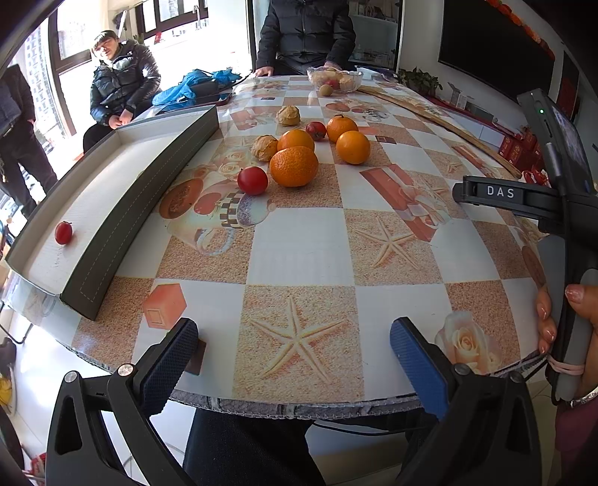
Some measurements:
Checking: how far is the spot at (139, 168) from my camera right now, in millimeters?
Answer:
220 millimeters
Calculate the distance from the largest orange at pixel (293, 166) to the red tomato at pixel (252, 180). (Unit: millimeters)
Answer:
32 millimeters
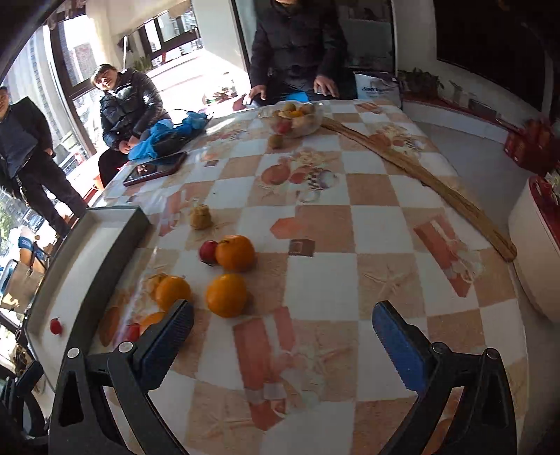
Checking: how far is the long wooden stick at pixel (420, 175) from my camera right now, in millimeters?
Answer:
238 millimeters
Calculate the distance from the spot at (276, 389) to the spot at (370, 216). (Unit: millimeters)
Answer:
191 millimeters
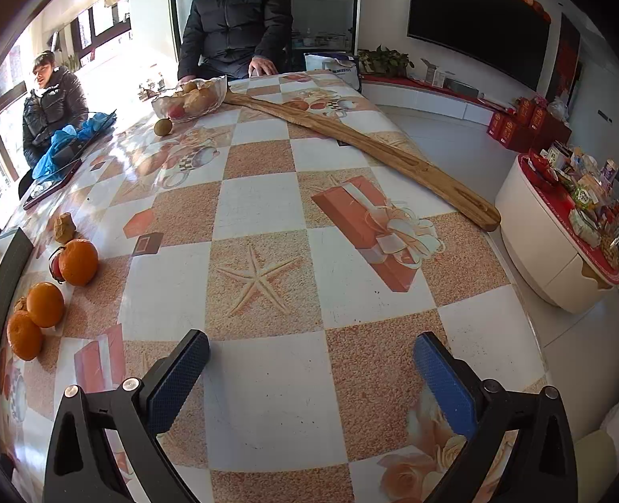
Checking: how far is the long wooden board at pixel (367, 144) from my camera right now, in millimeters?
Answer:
206 millimeters
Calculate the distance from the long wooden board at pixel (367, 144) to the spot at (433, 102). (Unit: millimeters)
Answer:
2063 millimeters
